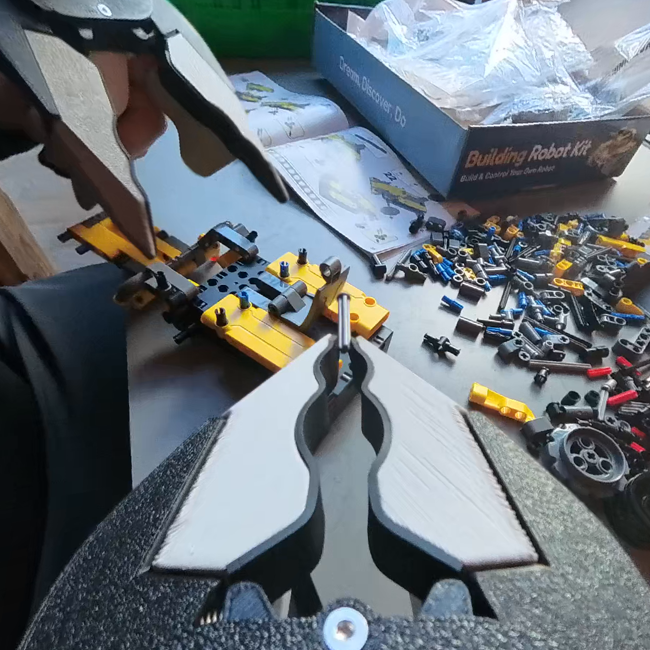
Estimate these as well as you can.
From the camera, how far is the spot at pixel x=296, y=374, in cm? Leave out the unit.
11.2
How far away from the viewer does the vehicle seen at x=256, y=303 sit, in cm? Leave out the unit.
21.5
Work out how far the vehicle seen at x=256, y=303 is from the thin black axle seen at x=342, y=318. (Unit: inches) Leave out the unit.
3.0
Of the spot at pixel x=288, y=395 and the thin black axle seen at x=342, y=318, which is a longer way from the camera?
thin black axle seen at x=342, y=318
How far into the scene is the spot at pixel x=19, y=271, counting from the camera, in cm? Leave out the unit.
96.6
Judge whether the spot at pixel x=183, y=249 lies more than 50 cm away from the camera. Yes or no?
No
